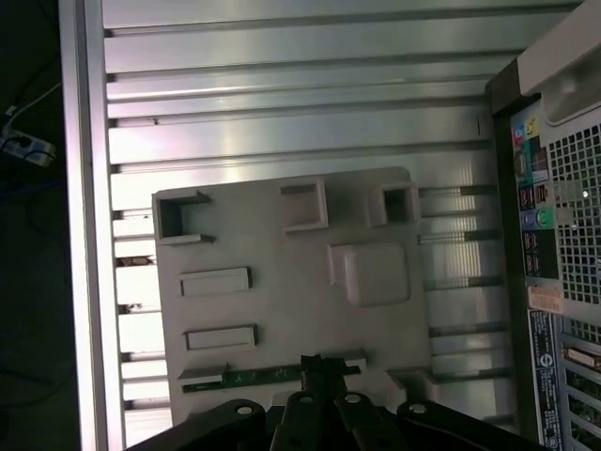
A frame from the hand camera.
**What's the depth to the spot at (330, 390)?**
approx. 13.4 centimetres

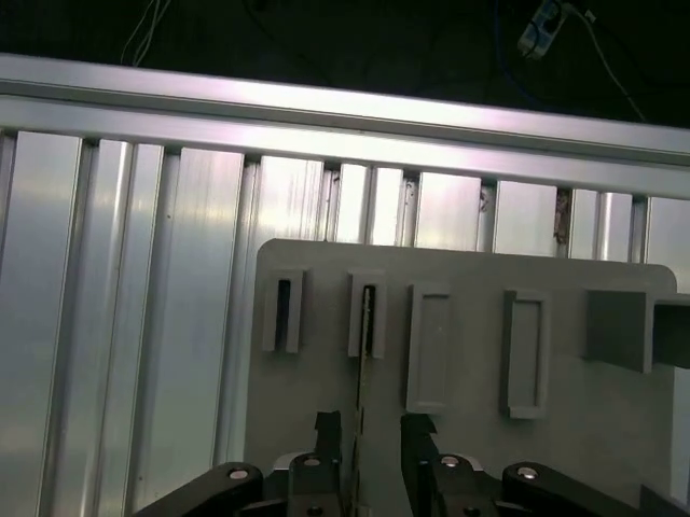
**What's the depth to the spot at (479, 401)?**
approx. 20.3 centimetres

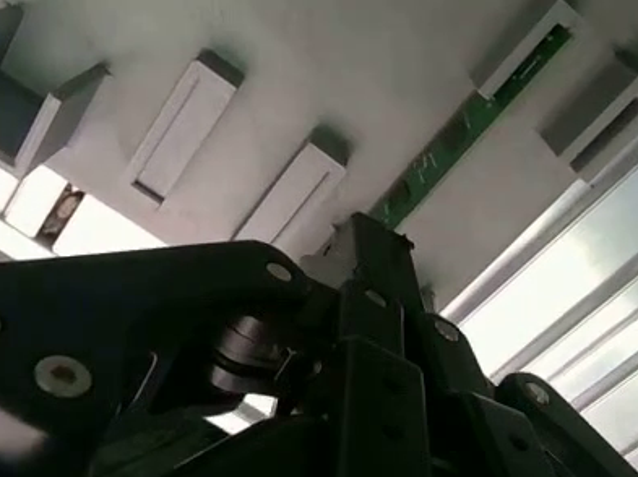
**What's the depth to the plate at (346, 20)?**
approx. 22.2 centimetres

